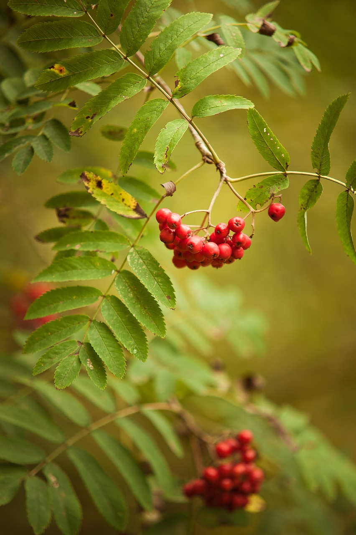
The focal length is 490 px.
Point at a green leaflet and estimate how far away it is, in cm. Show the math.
Position in the image: (80, 70)
Edges: (34, 85), (120, 56)
Size in pixels = √((120 − 34)² + (85 − 56)²) = 91 px
Real size ≈ 4.8 cm
Distance from the camera = focal length × real size ÷ size in pixels = 490 × 4.8 ÷ 91 = 25.8 cm
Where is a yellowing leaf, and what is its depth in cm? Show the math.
Position in the image: (112, 196)
Edges: (80, 174), (143, 217)
Size in pixels = √((143 − 80)² + (217 − 174)²) = 76 px
Real size ≈ 4.5 cm
Distance from the camera = focal length × real size ÷ size in pixels = 490 × 4.5 ÷ 76 = 29.0 cm
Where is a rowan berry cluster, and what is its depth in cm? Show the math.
Position in the image: (204, 245)
Edges: (160, 235), (247, 248)
Size in pixels = √((247 − 160)² + (248 − 235)²) = 88 px
Real size ≈ 4.9 cm
Distance from the camera = focal length × real size ÷ size in pixels = 490 × 4.9 ÷ 88 = 27.3 cm
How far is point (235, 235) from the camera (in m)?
0.271
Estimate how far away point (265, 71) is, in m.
0.421
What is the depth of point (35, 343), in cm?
26.9
